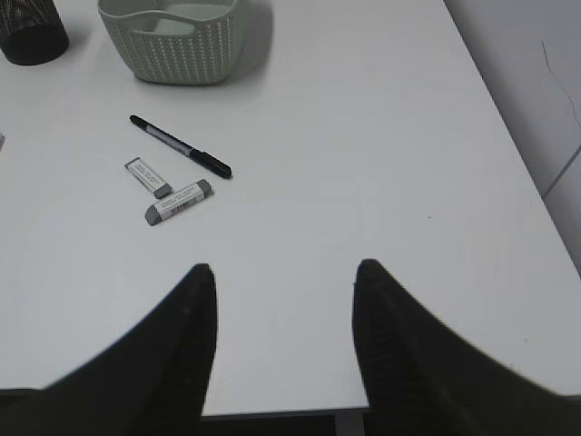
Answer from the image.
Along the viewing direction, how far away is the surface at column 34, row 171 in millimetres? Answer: 444
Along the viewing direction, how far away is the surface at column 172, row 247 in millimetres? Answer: 392
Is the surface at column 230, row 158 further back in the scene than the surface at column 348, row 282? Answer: yes
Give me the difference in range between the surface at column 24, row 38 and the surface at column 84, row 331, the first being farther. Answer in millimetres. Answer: 178
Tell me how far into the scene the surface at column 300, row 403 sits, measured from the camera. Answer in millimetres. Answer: 316
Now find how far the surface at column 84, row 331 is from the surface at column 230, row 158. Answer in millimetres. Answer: 205
